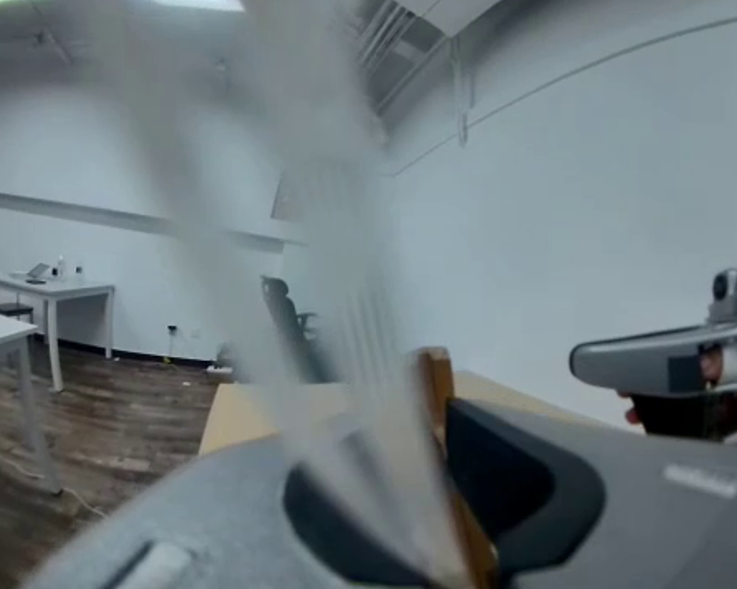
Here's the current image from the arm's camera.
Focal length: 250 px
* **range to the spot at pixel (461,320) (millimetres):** 1195
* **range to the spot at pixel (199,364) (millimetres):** 2637
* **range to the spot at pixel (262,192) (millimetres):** 2547
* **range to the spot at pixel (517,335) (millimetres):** 877
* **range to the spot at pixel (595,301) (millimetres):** 595
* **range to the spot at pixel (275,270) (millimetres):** 2758
